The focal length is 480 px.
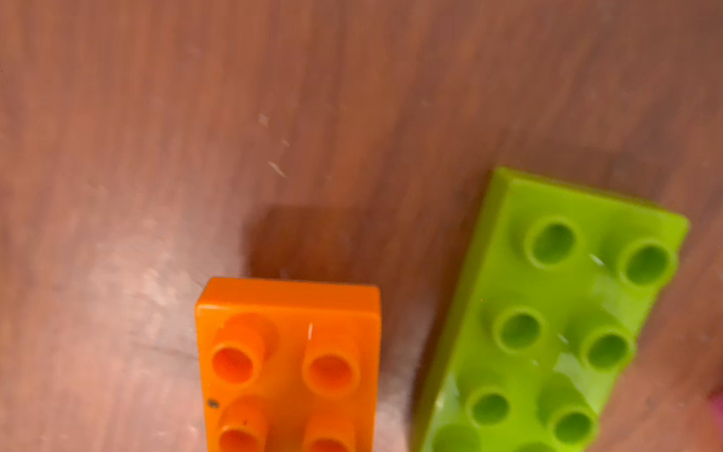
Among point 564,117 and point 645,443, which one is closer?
point 564,117

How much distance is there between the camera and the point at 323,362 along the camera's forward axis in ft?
0.28

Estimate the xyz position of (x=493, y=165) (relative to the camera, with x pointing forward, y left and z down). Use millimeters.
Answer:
(96, -25, -11)

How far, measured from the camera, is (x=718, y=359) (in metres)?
0.11

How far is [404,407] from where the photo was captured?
0.11 meters

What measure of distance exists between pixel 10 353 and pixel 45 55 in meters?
0.06

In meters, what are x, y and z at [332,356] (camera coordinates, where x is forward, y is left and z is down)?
(0.086, 0.006, 0.022)

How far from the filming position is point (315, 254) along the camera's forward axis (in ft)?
0.32

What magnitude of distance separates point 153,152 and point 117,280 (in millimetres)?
28

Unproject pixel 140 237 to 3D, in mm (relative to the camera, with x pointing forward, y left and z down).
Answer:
(95, 47, 2)

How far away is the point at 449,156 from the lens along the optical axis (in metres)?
0.10

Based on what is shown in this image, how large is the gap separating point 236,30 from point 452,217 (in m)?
0.05

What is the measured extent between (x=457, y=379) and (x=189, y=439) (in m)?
0.07

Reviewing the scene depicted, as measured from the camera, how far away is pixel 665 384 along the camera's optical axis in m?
0.11

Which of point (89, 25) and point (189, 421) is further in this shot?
point (189, 421)

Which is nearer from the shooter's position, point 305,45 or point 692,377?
point 305,45

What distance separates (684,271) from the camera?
0.10 metres

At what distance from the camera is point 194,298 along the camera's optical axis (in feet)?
0.33

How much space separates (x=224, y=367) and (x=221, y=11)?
0.06 metres

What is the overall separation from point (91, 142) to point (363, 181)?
2.15 inches

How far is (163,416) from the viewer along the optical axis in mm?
108
